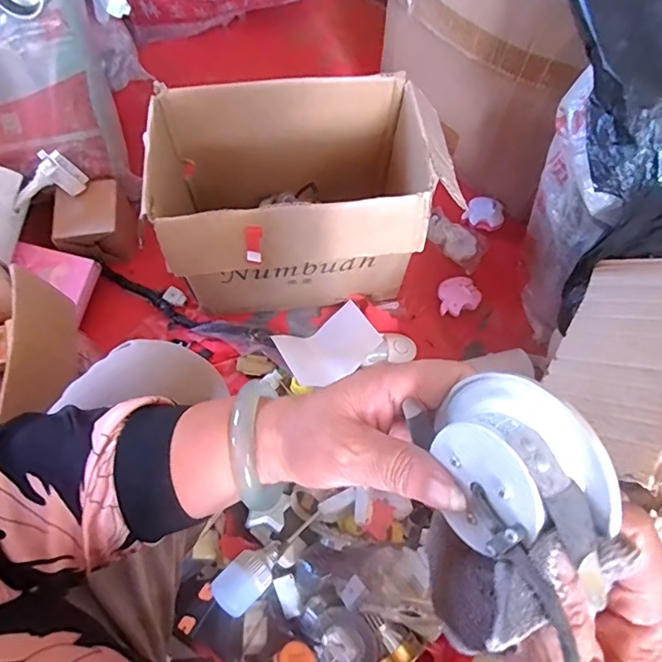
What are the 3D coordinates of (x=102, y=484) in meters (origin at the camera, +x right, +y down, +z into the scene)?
(-0.127, 0.085, 0.274)

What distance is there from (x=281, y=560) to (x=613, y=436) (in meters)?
0.472

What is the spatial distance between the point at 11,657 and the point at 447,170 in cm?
68.1

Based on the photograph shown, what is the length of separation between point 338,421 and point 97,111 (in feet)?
2.674

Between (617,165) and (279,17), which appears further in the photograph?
(279,17)

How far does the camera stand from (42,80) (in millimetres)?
827

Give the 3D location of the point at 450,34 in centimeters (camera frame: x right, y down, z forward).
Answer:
(17.8, -44.2, 73.5)

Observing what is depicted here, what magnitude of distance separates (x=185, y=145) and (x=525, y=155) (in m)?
0.564

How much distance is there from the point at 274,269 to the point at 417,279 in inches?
12.05

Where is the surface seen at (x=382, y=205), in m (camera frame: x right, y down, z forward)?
(0.065, -0.158, 0.616)

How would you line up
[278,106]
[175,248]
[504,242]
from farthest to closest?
[504,242], [278,106], [175,248]

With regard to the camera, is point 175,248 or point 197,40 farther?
point 197,40

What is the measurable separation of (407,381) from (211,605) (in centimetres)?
63.8

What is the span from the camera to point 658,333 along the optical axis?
0.554 metres

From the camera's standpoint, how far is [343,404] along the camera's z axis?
0.237 metres

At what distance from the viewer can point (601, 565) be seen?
17.6 centimetres

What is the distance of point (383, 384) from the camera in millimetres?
237

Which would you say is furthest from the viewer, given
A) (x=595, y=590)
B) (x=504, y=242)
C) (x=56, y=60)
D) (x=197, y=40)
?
(x=197, y=40)

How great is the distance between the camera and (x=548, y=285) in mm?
800

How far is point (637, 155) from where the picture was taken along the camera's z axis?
0.493 m

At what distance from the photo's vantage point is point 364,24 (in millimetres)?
1207

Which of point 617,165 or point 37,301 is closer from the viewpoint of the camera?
point 617,165

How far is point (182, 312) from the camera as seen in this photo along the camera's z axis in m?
0.895
